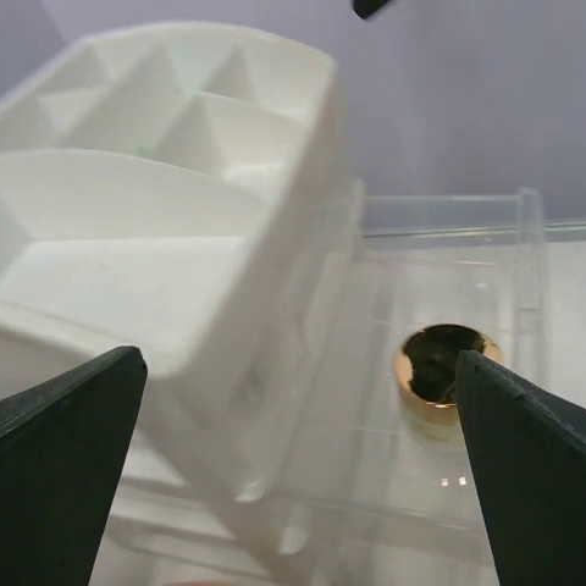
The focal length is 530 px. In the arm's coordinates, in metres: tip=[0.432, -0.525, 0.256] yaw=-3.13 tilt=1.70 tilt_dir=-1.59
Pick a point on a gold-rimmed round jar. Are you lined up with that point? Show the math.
Gold-rimmed round jar: pixel (440, 364)
Where the gripper would land, going straight down: below the image
Error right in the image ≈ 0.044 m
Error up in the image ≈ 0.080 m
Image right, in the arm's axes = (cos(yaw), sin(yaw)) = (cos(-3.13), sin(-3.13)) = (-1.000, -0.012)
Image up, in the arm's axes = (-sin(yaw), cos(yaw)) = (0.012, -1.000)
Move = error right × image right + error up × image up = 0.044 × (-1.000, -0.012) + 0.080 × (0.012, -1.000) = (-0.043, -0.081) m
New position = tip + move = (0.432, -0.525) + (-0.043, -0.081) = (0.389, -0.606) m
Length of the move = √((-0.043)² + (-0.081)²) = 0.092 m
Lined up (within 0.02 m)? 0.092 ≥ 0.02, so no
